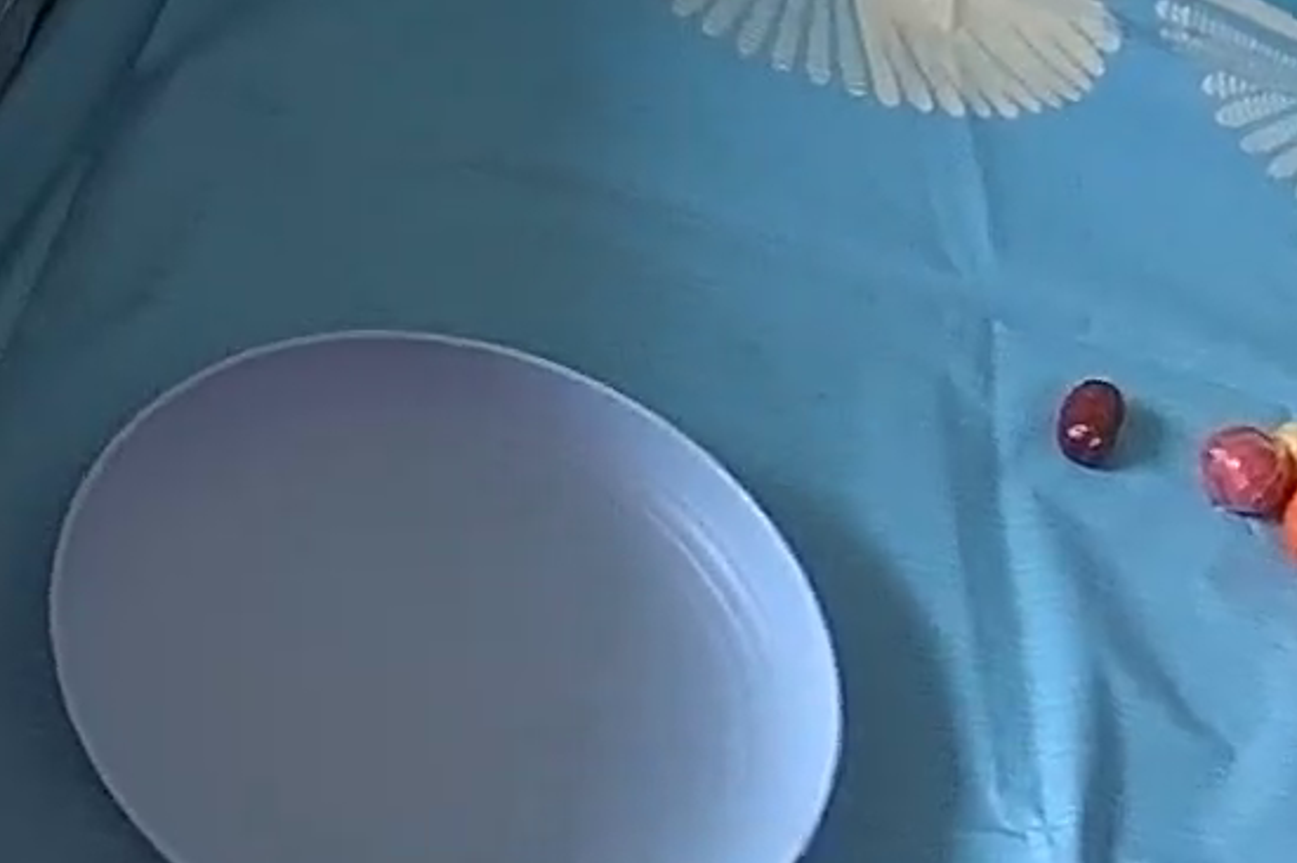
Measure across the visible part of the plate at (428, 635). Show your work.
True size ~ 19.6 cm
Opposite edges: (51, 611), (840, 698)
Apparent size = sqrt((840 - 51)**2 + (698 - 611)**2) = 794 px
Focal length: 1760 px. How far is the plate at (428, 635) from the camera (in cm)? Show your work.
Distance = focal length * true size / apparent size = 1760 * 19.6 / 794 = 43.4 cm
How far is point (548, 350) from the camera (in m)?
0.525
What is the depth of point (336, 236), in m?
0.531
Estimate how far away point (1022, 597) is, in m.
0.506
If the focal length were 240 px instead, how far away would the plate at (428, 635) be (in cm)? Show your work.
Distance = focal length * true size / apparent size = 240 * 19.6 / 794 = 5.9 cm
